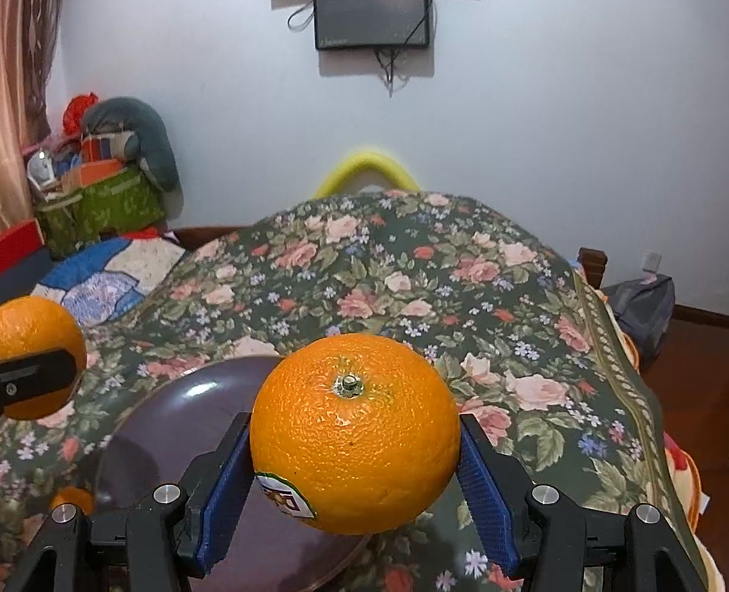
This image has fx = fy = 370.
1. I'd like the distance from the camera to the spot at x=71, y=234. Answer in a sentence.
The distance from the camera to the spot at x=71, y=234 is 1.225 meters.
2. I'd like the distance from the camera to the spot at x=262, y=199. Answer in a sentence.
The distance from the camera to the spot at x=262, y=199 is 1.510 meters.
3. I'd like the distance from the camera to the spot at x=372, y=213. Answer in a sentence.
The distance from the camera to the spot at x=372, y=213 is 0.557 meters.
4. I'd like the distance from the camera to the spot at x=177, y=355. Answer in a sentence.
The distance from the camera to the spot at x=177, y=355 is 0.335 meters.
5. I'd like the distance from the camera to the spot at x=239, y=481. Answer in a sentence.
The distance from the camera to the spot at x=239, y=481 is 0.083 meters.
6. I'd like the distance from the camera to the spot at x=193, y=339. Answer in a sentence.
The distance from the camera to the spot at x=193, y=339 is 0.390 meters.
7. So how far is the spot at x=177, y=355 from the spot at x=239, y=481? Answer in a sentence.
distance from the spot at x=177, y=355 to the spot at x=239, y=481 is roughly 0.296 meters
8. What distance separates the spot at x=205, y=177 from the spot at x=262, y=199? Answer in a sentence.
A straight line from the spot at x=205, y=177 to the spot at x=262, y=199 would be 0.297 meters long.
